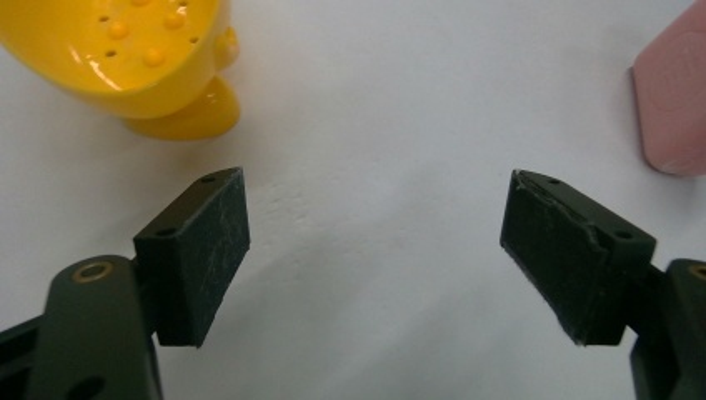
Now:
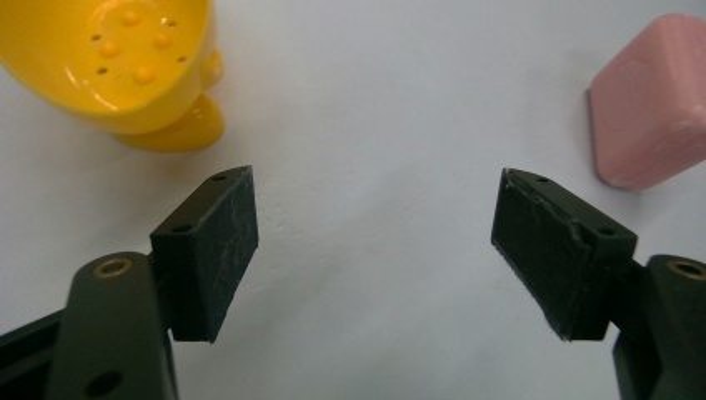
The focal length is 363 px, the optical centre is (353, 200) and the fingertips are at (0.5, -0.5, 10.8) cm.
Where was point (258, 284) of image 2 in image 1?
[279, 279]
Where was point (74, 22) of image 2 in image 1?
[80, 3]
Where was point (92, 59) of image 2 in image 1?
[100, 41]
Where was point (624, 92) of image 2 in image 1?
[680, 67]
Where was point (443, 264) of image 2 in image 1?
[476, 258]
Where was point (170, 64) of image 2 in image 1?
[181, 45]
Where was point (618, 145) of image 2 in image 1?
[669, 127]
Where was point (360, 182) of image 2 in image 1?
[386, 170]
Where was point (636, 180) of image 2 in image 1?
[690, 166]
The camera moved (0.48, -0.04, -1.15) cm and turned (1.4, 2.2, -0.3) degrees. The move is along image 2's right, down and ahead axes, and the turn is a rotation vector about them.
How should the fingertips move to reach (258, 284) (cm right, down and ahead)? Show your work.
Same point in image 1: (279, 279)
Lens distortion: small
Without the rotation = (279, 279) rotated by (-1.4, -2.2, 0.3) degrees = (263, 289)
Shift in x = 263 - 258 = 5 px, too small to triangulate
Estimated depth: about 14.2 cm
Right of the camera = (x - centre x) * depth / focal length = (258 - 353) * 14.2 / 363 = -3.7 cm
Down from the camera = (y - centre y) * depth / focal length = (284 - 200) * 14.2 / 363 = 3.3 cm
From the fingertips = (right, down, depth) - fingertips = (-3.7, 3.3, 14.2) - (0.5, -0.5, 10.8) = (-4.2, 3.8, 3.4) cm
Would closing now pinch that exact spot? no
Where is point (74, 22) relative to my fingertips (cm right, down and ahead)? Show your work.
Same point in image 1: (80, 3)
Lens distortion: small
Without the rotation = (80, 3) rotated by (-1.4, -2.2, 0.3) degrees = (62, 7)
Shift in y = 7 - 22 = -15 px
Pixels from centre = 7 - 200 = -193 px
Depth = (focal length * move down - pixels from centre * move ahead) / shift = (363 * (-0.04) - (-193) * (-1.15)) / (-15) = (-14.52 - 221.95) / (-15) = -236.47 / (-15) = 15.8 cm
Right of the camera: about -12.3 cm
Down from the camera: about -7.8 cm
From the fingertips = (right, down, depth) - fingertips = (-12.3, -7.8, 15.8) - (0.5, -0.5, 10.8) = (-12.8, -7.3, 5.0) cm
Would closing now pinch that exact spot? no
